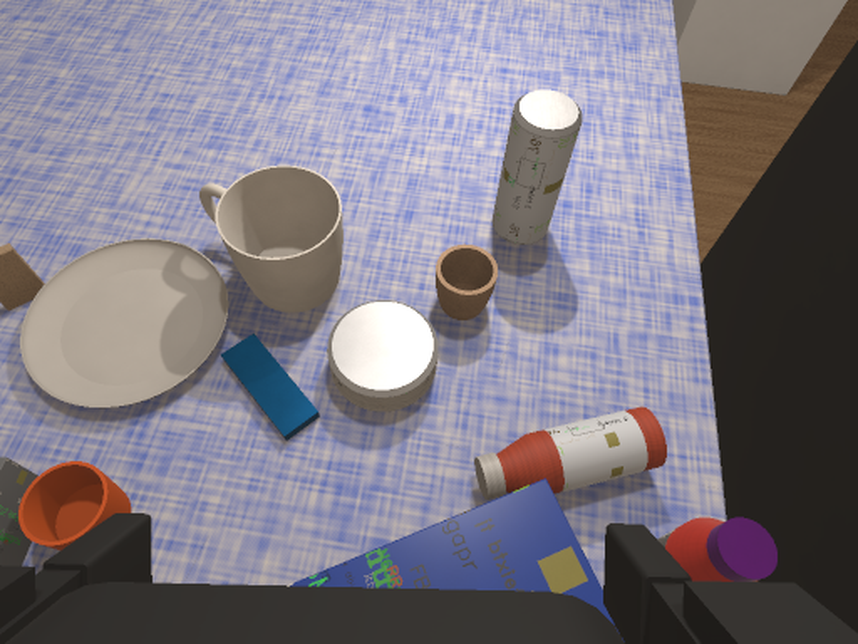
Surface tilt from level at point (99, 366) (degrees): 0
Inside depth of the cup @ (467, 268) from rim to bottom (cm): 4.3
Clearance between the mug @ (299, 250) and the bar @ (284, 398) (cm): 2.9
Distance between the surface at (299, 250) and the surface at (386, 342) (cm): 13.9
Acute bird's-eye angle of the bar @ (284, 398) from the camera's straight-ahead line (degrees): 45
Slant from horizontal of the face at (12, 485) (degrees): 90
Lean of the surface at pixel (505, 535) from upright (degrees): 90
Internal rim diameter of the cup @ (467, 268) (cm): 4.2
